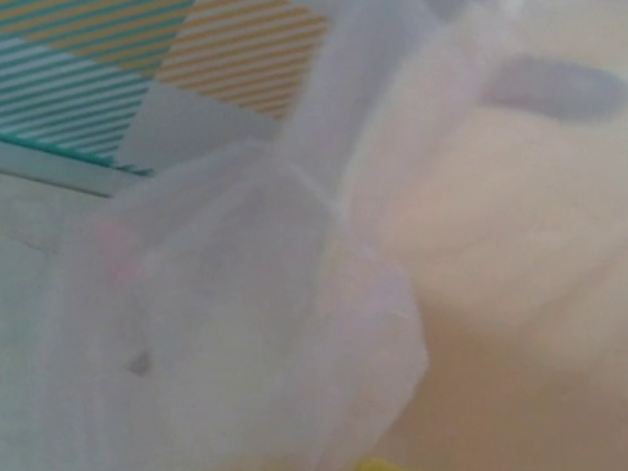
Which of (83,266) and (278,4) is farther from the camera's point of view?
(83,266)

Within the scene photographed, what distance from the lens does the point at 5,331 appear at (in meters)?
0.36

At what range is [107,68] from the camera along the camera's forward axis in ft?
1.21

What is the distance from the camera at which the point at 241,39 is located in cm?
35.6

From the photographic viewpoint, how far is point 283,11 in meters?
0.34

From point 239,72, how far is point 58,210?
13.9 cm

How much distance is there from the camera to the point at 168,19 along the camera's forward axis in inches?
13.43

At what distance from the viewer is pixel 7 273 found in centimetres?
37.0

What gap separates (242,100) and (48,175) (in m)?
0.13

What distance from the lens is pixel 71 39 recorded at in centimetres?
34.9

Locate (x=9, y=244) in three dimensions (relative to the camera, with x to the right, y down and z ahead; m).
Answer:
(-0.174, 0.005, 0.377)

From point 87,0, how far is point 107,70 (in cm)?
4.9

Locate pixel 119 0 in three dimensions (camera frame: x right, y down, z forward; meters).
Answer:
(-0.097, -0.117, 0.328)

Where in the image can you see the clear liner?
(232,321)

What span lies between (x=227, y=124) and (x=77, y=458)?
0.21 metres

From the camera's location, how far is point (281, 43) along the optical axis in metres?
0.36
